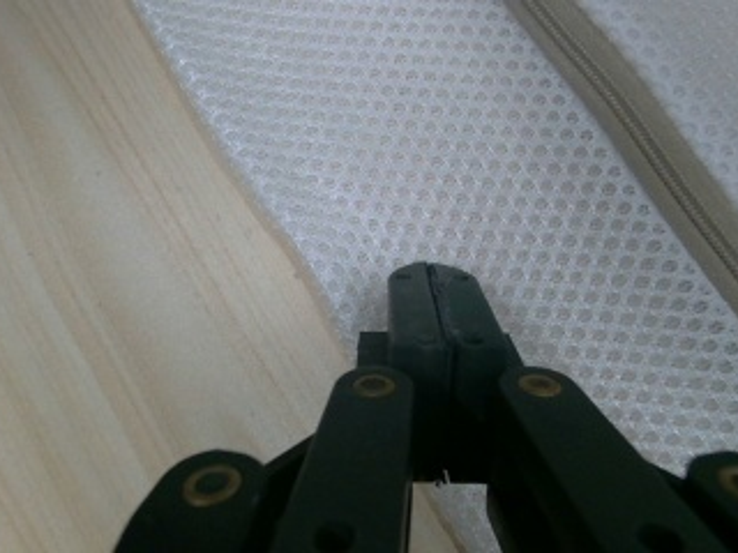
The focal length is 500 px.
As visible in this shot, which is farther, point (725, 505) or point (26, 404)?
point (26, 404)

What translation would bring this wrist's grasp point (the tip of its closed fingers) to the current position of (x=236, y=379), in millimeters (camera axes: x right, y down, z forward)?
(-43, 17, 5)

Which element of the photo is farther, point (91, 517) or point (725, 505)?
point (91, 517)

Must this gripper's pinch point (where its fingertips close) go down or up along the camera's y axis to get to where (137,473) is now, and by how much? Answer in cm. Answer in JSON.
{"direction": "down", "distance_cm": 4.0}

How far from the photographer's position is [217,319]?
0.119m

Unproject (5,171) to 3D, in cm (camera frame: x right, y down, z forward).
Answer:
(-9.0, -2.6, 12.7)

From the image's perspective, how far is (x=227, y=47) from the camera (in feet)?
0.404

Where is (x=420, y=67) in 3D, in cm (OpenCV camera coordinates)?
(1.2, -4.9, 11.7)

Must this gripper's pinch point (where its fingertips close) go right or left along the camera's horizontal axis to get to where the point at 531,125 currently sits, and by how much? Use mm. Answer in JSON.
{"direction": "right", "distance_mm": 25}

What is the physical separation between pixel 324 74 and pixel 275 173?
2.6 cm

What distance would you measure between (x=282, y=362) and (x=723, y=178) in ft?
0.350

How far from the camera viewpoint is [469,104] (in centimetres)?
11.6

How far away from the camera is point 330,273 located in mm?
106

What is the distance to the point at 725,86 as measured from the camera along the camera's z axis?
110 millimetres

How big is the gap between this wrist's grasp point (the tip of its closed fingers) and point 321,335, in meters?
0.025

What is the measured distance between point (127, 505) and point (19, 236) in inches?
2.78

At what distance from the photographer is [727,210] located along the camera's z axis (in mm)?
106

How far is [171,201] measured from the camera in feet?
0.401

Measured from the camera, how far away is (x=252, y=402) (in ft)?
0.383

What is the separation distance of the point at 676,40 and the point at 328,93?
81mm

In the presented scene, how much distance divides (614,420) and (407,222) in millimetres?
58

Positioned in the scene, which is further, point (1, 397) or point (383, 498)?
point (1, 397)

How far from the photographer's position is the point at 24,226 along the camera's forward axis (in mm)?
125

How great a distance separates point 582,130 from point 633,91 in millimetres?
14

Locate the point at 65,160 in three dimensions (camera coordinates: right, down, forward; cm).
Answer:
(-7.5, -2.9, 12.6)
